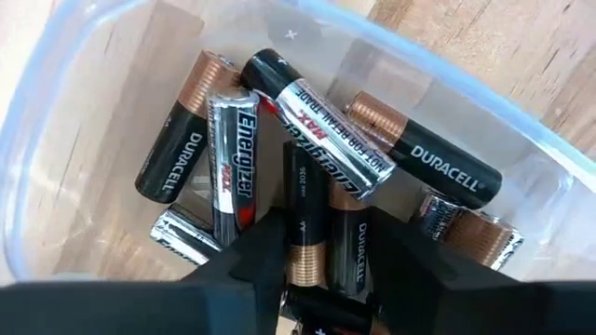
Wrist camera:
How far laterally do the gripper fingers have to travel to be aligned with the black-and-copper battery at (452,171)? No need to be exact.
3 cm right
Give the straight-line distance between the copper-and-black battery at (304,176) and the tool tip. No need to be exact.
3 cm
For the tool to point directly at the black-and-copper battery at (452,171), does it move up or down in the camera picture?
up
